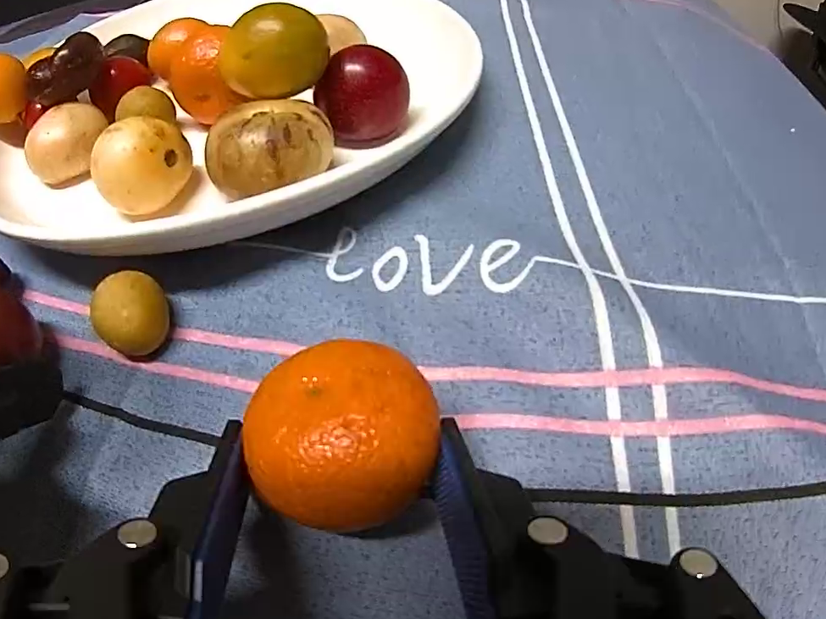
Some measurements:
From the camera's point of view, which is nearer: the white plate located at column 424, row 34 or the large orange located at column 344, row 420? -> large orange
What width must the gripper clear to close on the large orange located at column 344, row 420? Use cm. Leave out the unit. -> 4.1
